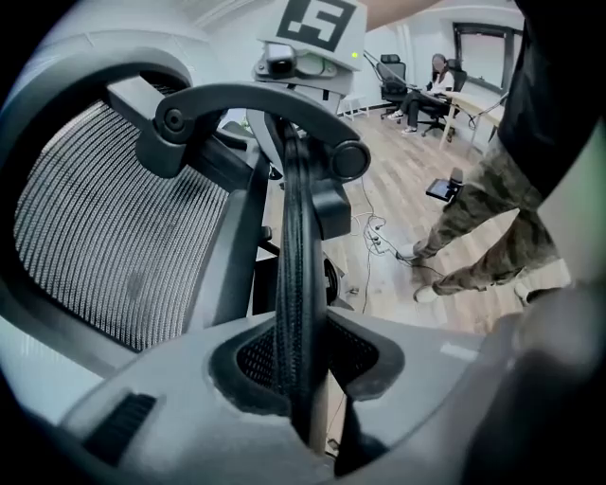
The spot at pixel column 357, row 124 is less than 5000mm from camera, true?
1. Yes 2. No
1

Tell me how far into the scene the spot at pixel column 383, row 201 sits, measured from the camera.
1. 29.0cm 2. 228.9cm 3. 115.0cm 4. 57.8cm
3

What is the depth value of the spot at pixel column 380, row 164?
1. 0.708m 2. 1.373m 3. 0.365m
2

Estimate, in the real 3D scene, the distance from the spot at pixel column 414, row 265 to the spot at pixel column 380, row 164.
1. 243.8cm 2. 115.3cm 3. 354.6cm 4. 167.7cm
2

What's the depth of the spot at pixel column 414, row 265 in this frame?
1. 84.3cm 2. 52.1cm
1

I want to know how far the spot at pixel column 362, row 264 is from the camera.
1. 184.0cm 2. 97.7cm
2

